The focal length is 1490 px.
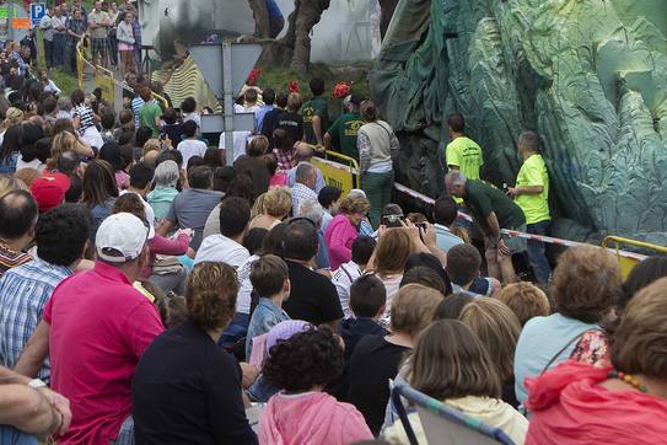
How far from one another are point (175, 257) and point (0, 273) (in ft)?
7.00

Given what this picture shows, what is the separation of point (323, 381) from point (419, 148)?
42.7 feet

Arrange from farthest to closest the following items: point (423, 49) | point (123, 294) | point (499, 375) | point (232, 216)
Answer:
point (423, 49)
point (232, 216)
point (123, 294)
point (499, 375)

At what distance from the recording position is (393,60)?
774 inches

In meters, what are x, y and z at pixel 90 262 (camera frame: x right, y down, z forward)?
(-1.25, 0.21, 7.62)

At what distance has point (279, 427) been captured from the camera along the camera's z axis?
5806 millimetres

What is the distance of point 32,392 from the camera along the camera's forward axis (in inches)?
158

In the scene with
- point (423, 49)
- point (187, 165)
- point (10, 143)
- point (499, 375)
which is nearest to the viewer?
point (499, 375)

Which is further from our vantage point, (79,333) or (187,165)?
(187,165)

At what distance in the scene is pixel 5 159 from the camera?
11375mm

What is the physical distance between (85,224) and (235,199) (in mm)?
2259

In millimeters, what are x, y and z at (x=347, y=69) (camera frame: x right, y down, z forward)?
(279, -3216, 31390)

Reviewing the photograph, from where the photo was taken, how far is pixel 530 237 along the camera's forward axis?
14446mm

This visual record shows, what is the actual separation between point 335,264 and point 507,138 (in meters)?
6.33

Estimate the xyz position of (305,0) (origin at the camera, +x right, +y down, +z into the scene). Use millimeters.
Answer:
(-575, -4539, 30417)

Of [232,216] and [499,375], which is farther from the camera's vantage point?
[232,216]

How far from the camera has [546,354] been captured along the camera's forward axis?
20.0 ft

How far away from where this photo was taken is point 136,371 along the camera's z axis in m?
6.42

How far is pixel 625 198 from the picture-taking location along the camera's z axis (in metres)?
15.3

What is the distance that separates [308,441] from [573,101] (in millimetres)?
10788

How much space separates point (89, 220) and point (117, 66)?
1040 inches

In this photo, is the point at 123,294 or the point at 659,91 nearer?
the point at 123,294

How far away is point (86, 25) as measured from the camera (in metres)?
36.7
